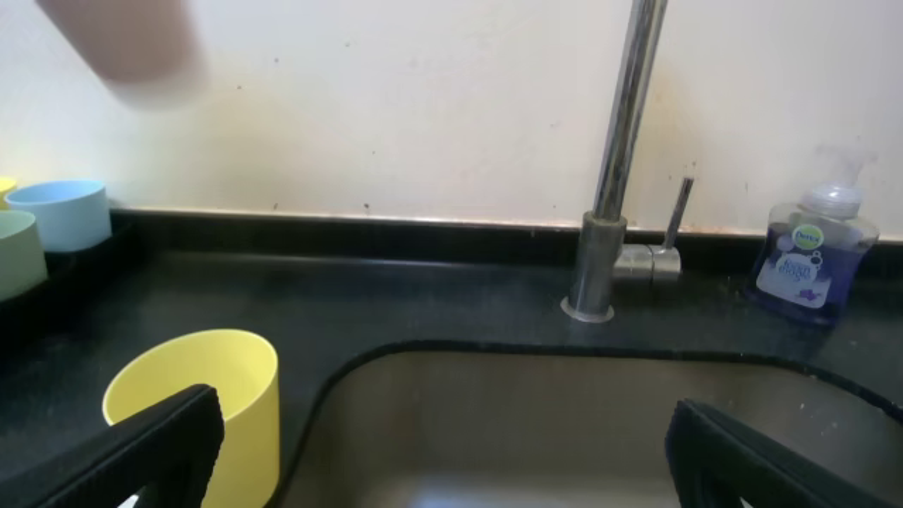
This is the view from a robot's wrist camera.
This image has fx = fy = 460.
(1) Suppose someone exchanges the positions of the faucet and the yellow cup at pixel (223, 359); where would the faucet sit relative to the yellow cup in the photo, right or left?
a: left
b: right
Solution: a
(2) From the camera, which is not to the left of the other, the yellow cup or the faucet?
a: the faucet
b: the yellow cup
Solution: a
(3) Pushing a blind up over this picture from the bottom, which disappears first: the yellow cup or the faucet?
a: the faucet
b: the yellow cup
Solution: b
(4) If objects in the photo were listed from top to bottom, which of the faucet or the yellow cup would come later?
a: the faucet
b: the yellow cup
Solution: b
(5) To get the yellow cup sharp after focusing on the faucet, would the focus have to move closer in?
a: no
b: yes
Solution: b
